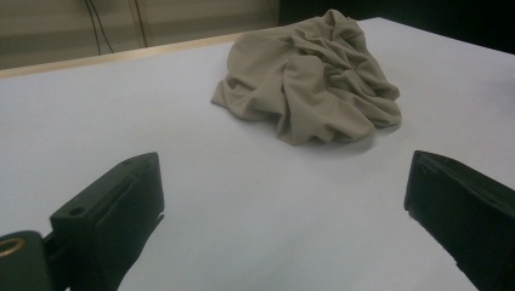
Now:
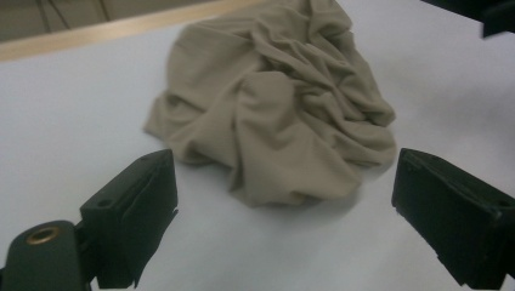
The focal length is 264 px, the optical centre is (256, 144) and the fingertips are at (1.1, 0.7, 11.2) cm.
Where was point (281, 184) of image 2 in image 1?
[317, 122]
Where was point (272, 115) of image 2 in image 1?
[310, 81]
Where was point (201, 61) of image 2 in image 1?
[253, 57]
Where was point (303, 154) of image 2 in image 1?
[331, 110]
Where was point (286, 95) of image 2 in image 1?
[319, 69]
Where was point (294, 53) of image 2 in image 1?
[323, 46]
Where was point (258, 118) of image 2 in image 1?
[299, 83]
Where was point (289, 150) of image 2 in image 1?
[321, 106]
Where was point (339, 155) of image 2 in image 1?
[358, 110]
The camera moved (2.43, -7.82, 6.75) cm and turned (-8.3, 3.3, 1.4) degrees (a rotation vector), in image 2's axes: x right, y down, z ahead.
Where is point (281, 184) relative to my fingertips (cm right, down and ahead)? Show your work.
Match in image 1: (317, 122)
Lens distortion: small
Corrected for the turn = (317, 122) rotated by (8.3, -3.3, -1.4) degrees = (301, 82)
Parallax in y = 82 - 184 = -102 px
Pixels from centre = 82 - 144 = -62 px
Depth = (focal length * move down - pixels from centre * move ahead) / parallax = (264 * (-7.82) - (-62) * 6.75) / (-102) = (-2064.48 - (-418.5)) / (-102) = -1645.98 / (-102) = 16.1 cm
Right of the camera = (x - centre x) * depth / focal length = (281 - 256) * 16.1 / 264 = 1.5 cm
Down from the camera = (y - centre y) * depth / focal length = (184 - 144) * 16.1 / 264 = 2.4 cm
From the fingertips = (right, down, depth) - fingertips = (1.5, 2.4, 16.1) - (1.1, 0.7, 11.2) = (0.4, 1.7, 4.9) cm
If I closed now, would that point be between the fingertips? no
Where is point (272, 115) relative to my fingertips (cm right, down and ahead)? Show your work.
Match in image 1: (310, 81)
Lens distortion: small
Corrected for the turn = (310, 81) rotated by (8.3, -3.3, -1.4) degrees = (294, 39)
Parallax in y = 39 - 115 = -76 px
Pixels from centre = 39 - 144 = -105 px
Depth = (focal length * move down - pixels from centre * move ahead) / parallax = (264 * (-7.82) - (-105) * 6.75) / (-76) = (-2064.48 - (-708.75)) / (-76) = -1355.73 / (-76) = 17.8 cm
Right of the camera = (x - centre x) * depth / focal length = (272 - 256) * 17.8 / 264 = 1.1 cm
Down from the camera = (y - centre y) * depth / focal length = (115 - 144) * 17.8 / 264 = -2.0 cm
From the fingertips = (right, down, depth) - fingertips = (1.1, -2.0, 17.8) - (1.1, 0.7, 11.2) = (0.0, -2.7, 6.6) cm
If I closed now, would that point be between the fingertips? no
